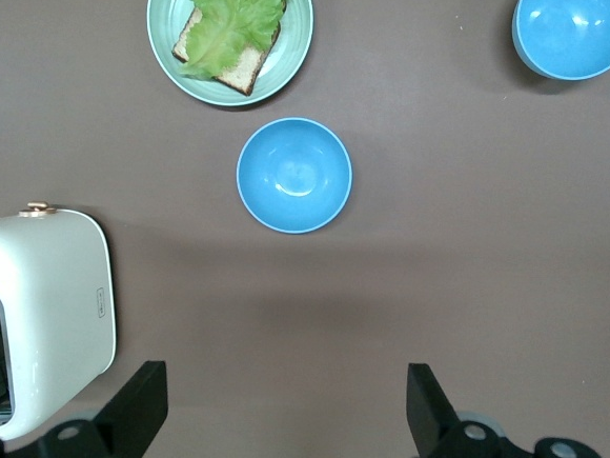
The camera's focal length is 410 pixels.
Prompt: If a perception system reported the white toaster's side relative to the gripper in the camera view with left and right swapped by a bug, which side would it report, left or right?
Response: Right.

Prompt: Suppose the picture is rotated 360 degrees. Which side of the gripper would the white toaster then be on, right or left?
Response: Left.

